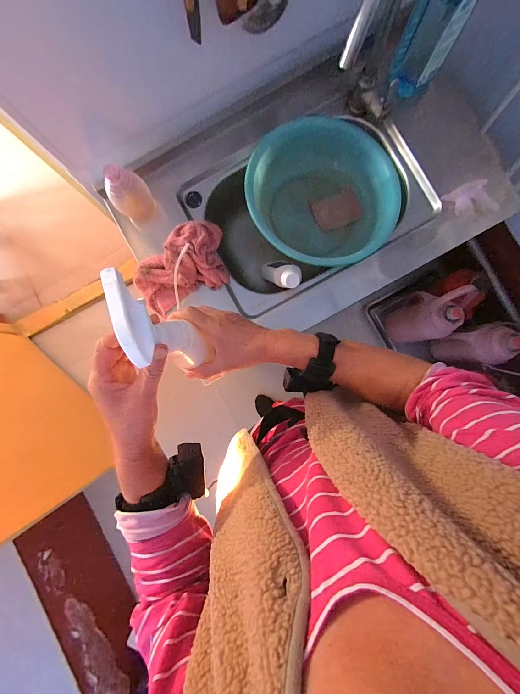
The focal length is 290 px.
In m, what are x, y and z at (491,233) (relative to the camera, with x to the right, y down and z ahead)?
(0.832, -0.407, 1.026)

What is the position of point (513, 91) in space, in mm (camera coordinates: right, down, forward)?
(658, -663, 741)

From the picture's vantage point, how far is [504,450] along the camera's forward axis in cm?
22.3

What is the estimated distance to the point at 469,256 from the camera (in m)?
1.101

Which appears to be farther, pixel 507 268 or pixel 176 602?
pixel 507 268

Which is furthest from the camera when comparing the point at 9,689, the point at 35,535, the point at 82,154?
the point at 35,535

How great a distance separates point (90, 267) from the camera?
1.752 meters

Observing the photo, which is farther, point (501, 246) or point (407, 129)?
point (501, 246)

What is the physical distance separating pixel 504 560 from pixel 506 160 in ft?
3.573

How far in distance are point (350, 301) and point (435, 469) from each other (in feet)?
1.514

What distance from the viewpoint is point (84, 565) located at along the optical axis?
1.255 meters

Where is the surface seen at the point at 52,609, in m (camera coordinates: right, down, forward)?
(-0.749, 0.948, 1.034)

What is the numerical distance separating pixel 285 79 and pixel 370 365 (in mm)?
665

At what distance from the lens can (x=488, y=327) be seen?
106.3 centimetres

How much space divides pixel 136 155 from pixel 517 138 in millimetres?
989

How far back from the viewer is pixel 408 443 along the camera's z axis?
11.16 inches

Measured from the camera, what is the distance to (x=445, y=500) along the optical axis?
20.0 centimetres

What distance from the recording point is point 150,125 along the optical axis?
0.610m

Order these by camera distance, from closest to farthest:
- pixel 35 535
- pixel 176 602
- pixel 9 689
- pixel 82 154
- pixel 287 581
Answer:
pixel 287 581 → pixel 176 602 → pixel 82 154 → pixel 9 689 → pixel 35 535

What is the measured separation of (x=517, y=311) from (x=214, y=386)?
123.2 cm

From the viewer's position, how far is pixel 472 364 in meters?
1.083

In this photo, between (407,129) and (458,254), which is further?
(458,254)

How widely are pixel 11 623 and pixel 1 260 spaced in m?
1.572
